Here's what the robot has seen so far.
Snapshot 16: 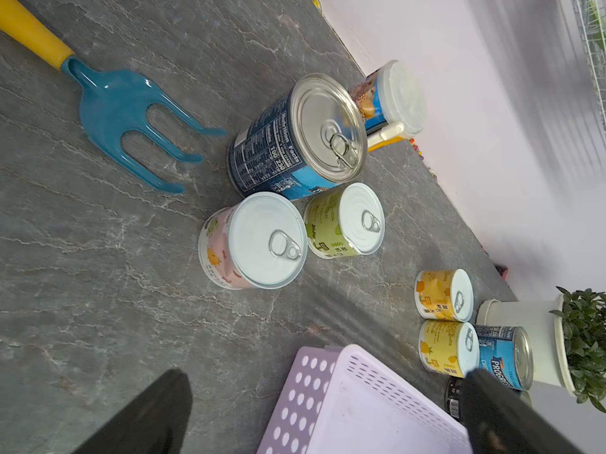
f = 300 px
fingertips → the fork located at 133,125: 24.3cm
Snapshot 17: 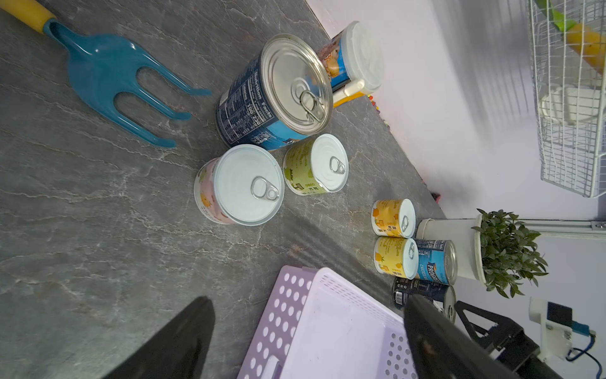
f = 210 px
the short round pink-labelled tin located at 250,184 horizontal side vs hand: left
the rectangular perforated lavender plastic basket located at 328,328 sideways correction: right 3.6cm
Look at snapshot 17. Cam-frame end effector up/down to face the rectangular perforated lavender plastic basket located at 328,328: down
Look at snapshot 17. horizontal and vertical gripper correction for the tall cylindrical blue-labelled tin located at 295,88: left 1.0cm / up 7.5cm
